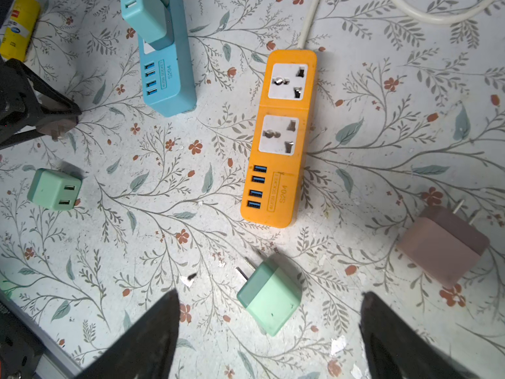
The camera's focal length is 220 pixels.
### Which vertical edge of the frame is the closest one to the teal plug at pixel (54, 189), left or right?
Left

### If detections are sorted by top-left-origin y in ascending order, which comes first, the blue power strip at pixel (169, 96) or the teal plug?
The blue power strip

### If the photo were rotated 180 degrees, which side would the teal plug end up on, left or right?
Right

### If this photo were rotated 180 degrees, which would then sit nearer the bottom edge, the blue power strip at pixel (169, 96) or the teal plug?
The blue power strip

### Would taping a card over the right half of the image leave the blue power strip at pixel (169, 96) mostly uncovered?
Yes

### On which side should I place a label so it sits over the blue power strip at pixel (169, 96), right or left?
Left

